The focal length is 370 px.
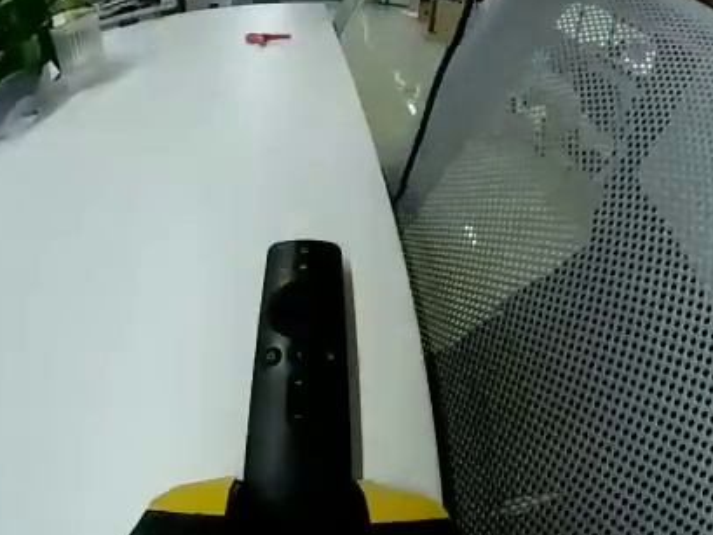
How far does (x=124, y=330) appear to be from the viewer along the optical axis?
152 mm

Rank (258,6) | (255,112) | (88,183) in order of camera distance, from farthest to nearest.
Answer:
(258,6) > (255,112) > (88,183)

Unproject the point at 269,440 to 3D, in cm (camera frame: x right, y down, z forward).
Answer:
(-2.7, 5.6, 10.7)

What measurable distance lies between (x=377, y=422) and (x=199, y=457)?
0.238ft

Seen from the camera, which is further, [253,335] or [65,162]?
[65,162]

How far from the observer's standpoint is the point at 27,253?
0.178 m

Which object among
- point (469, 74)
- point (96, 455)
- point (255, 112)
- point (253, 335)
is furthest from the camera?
point (255, 112)

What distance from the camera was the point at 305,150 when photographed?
0.919ft

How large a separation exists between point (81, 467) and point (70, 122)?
422 millimetres

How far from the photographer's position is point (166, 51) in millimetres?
554

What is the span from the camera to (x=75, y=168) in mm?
252

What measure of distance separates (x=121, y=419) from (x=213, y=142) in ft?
0.777

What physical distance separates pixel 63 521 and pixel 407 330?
17.8 cm

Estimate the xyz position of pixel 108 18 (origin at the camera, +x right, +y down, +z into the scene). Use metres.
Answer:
(-1.543, -1.747, 1.627)

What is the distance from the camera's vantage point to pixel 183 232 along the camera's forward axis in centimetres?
20.3

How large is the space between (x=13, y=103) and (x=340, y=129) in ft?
1.503

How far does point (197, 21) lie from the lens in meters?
0.838

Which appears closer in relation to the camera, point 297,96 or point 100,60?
point 297,96

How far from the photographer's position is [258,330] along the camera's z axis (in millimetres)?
137

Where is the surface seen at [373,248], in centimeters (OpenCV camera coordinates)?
(1.0, -1.1, 20.9)

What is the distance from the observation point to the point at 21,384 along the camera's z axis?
0.119 m

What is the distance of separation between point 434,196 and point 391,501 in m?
0.185

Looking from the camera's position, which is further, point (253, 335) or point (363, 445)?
point (253, 335)
